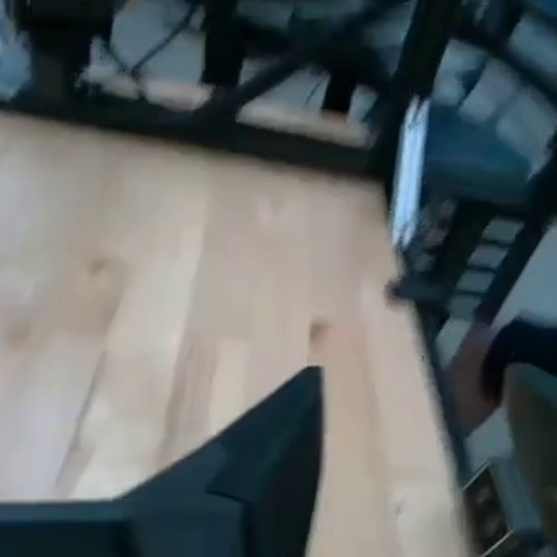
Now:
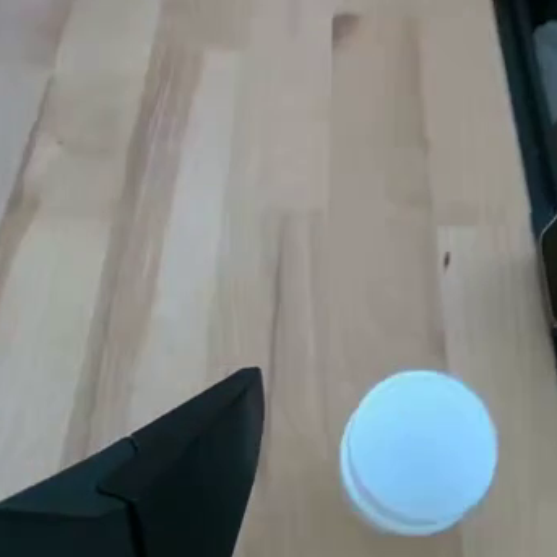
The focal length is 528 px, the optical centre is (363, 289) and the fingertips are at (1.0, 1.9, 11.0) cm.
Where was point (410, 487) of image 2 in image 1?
out of view
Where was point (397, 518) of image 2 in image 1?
out of view
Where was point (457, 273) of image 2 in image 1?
[407, 519]
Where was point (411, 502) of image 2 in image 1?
out of view
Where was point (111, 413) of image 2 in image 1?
out of view
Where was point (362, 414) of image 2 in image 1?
out of view
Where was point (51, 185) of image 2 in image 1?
[104, 437]
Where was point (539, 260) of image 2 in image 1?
[465, 507]
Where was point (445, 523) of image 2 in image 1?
out of view
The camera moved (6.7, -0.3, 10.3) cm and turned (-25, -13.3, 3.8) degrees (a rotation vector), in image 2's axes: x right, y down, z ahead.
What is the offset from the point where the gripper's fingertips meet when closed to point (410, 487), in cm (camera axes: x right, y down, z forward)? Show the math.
Same point in image 1: out of view, so can't triangulate
Depth ≈ 12.0 cm
Right of the camera = (x − centre x) × depth / focal length = (410 − 363) × 12.0 / 528 = 1.1 cm
Down from the camera = (y − centre y) × depth / focal length = (487 − 289) × 12.0 / 528 = 4.5 cm
Offset = (right, down, depth) − fingertips = (1.1, 4.5, 12.0) − (1.0, 1.9, 11.0) = (0.1, 2.6, 1.0) cm
Would the fingertips close on that exact spot? no
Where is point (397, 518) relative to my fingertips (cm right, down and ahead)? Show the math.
Same point in image 1: out of view, so can't triangulate
Depth ≈ 12.1 cm
Right of the camera = (x − centre x) × depth / focal length = (397 − 363) × 12.1 / 528 = 0.8 cm
Down from the camera = (y − centre y) × depth / focal length = (518 − 289) × 12.1 / 528 = 5.2 cm
Offset = (right, down, depth) − fingertips = (0.8, 5.2, 12.1) − (1.0, 1.9, 11.0) = (-0.2, 3.3, 1.1) cm
Would the fingertips close on that exact spot? no
